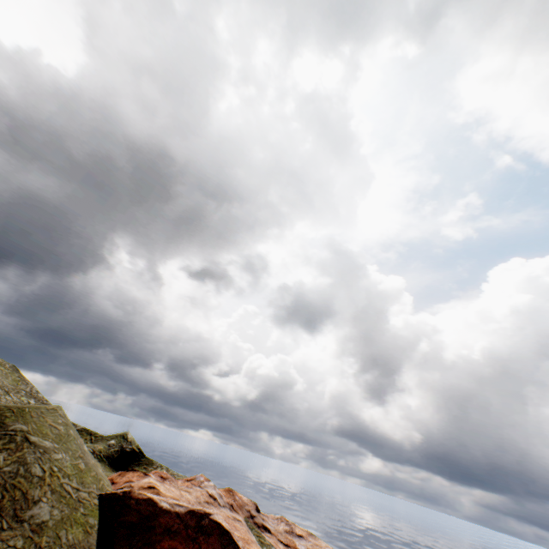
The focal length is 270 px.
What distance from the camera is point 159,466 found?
40156mm

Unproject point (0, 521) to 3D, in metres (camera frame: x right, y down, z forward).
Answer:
(-16.37, 14.73, 16.39)

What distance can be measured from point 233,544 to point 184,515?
4676mm

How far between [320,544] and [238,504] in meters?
15.5

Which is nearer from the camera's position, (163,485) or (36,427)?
(36,427)

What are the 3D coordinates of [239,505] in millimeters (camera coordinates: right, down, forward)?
(-4639, 30871, 36656)

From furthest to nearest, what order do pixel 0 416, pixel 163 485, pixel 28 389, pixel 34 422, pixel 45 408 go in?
pixel 28 389, pixel 163 485, pixel 45 408, pixel 34 422, pixel 0 416

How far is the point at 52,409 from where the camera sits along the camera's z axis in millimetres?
25938

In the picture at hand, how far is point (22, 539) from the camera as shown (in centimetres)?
1636

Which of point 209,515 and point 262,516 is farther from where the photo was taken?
point 262,516

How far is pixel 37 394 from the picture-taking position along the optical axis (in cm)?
4888

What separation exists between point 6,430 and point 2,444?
1.38 meters

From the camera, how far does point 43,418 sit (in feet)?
80.1

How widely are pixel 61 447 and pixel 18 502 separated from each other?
18.8ft

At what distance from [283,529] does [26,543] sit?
34383mm

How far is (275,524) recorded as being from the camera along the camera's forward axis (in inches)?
1543

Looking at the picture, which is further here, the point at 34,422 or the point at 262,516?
the point at 262,516

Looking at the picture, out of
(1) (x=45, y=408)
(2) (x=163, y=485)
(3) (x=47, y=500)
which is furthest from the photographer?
(2) (x=163, y=485)

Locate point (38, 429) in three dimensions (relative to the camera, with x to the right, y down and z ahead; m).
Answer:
(-19.87, 13.02, 23.08)

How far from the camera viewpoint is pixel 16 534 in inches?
643

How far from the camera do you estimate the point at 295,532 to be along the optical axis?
39906 millimetres

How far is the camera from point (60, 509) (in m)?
19.2

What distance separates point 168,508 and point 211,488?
11863 millimetres
